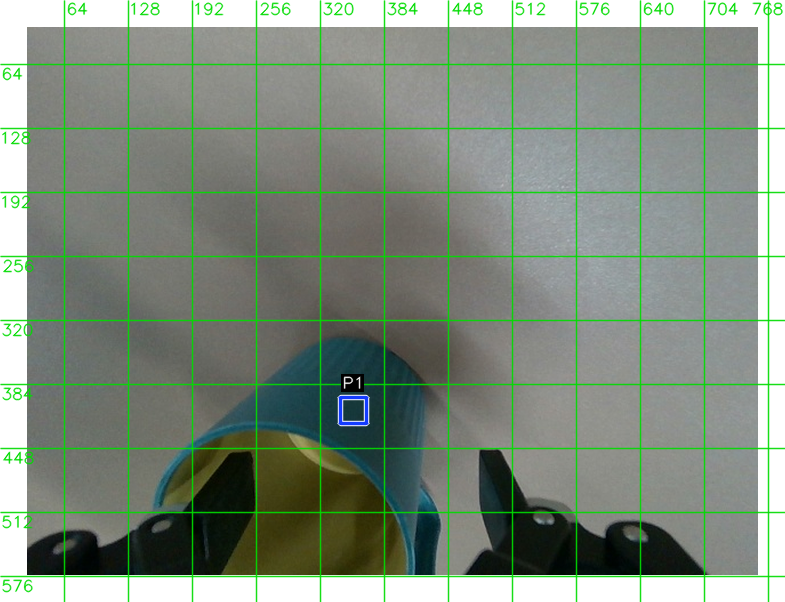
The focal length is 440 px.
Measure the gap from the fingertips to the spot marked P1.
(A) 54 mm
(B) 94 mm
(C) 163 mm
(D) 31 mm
(D) 31 mm
